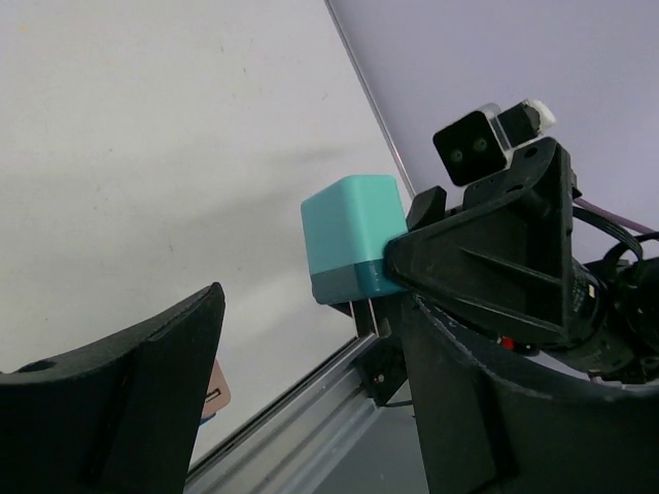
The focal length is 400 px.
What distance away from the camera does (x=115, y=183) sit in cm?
36.2

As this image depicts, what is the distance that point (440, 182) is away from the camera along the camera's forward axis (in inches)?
30.48

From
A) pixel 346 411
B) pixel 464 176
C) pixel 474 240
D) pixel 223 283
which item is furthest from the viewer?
pixel 346 411

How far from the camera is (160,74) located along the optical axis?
42.9 centimetres

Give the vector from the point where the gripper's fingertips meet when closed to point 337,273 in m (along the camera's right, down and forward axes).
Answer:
(0.009, -0.009, 0.004)

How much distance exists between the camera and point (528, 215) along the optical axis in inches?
7.15

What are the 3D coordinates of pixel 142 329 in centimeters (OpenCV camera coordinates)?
(-4.6, 2.0, 10.0)

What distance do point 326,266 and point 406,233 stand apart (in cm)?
3.3

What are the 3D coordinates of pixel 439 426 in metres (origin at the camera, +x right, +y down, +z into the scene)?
(0.027, 0.044, 0.099)

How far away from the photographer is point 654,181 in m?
0.578

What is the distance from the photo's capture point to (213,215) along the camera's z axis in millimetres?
425

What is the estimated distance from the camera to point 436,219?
0.234m

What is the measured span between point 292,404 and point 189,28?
0.451m

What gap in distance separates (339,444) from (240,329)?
0.575ft

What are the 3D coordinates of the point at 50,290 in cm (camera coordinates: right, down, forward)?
(-21.0, 3.1, 30.3)

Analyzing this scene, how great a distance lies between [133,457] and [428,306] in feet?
0.286

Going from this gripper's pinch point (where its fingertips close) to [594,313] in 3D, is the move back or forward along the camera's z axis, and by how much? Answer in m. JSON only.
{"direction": "forward", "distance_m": 0.067}

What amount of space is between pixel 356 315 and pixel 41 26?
39.5 centimetres

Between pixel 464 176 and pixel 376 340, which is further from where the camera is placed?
pixel 376 340

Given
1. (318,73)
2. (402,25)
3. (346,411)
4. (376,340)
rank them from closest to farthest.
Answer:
(346,411), (376,340), (318,73), (402,25)

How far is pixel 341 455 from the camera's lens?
44.6 centimetres

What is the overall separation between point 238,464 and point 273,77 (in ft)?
1.568

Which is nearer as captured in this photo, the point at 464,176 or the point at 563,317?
the point at 563,317

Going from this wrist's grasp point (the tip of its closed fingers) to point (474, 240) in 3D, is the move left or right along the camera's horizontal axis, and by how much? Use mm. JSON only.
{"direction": "right", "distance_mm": 64}

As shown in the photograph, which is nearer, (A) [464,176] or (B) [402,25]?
(A) [464,176]

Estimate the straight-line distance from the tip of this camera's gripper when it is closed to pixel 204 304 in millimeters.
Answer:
40

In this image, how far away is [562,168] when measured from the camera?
0.623 feet
